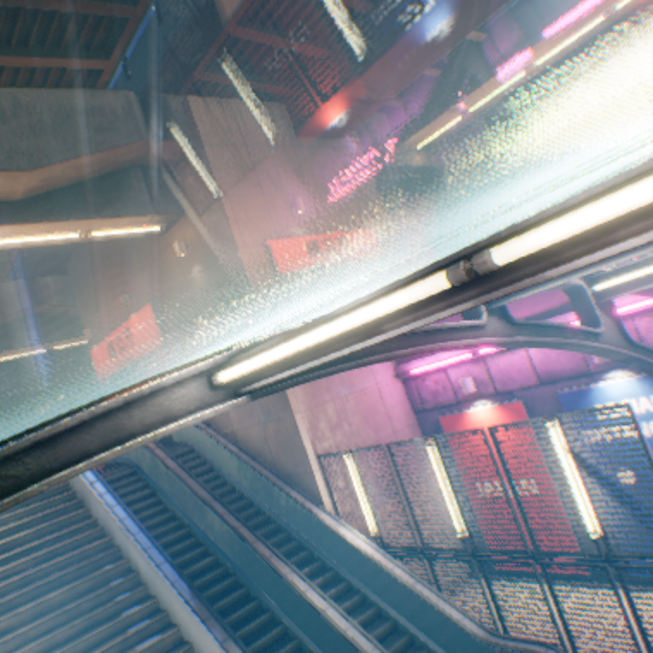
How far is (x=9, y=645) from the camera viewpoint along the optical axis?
973 cm

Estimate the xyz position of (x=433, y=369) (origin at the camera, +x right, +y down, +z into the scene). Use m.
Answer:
(2.93, 1.20, 15.91)

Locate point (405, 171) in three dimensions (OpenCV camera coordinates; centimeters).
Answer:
(293, -592, 2139)

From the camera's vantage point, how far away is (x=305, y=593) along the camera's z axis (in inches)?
427

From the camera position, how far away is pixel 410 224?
80.6ft

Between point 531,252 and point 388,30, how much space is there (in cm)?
1381

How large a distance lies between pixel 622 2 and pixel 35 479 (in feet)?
62.8

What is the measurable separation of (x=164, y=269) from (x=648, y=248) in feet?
47.4

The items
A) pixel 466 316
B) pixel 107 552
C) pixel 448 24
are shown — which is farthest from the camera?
pixel 448 24

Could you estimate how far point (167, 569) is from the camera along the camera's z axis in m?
11.0

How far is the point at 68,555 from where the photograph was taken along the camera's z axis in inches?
461

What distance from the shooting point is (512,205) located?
1526 inches

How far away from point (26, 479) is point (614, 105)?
113 feet

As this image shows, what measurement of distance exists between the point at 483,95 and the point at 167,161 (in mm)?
10963

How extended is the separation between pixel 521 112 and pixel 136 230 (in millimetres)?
26794

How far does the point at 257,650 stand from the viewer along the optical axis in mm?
10834

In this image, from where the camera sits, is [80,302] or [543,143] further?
[543,143]

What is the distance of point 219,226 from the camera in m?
14.7

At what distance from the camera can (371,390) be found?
15.9 meters

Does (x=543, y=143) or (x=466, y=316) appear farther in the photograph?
(x=543, y=143)

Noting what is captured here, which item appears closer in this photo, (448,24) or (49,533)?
(49,533)

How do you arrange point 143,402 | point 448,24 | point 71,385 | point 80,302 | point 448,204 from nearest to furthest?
point 143,402, point 448,24, point 80,302, point 448,204, point 71,385

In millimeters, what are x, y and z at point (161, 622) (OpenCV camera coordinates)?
(-3284, 5834, 10629)
